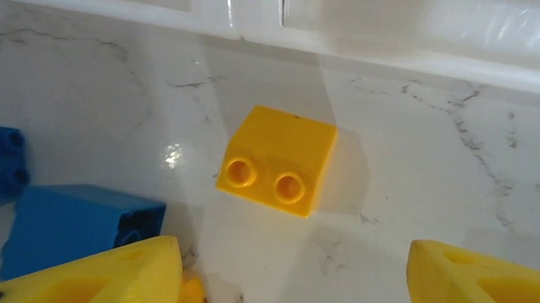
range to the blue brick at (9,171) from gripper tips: 5 inches
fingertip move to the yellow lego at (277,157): Left: 0 inches; up: 0 inches; forward: 1 inch
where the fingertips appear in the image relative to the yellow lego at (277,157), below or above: Below
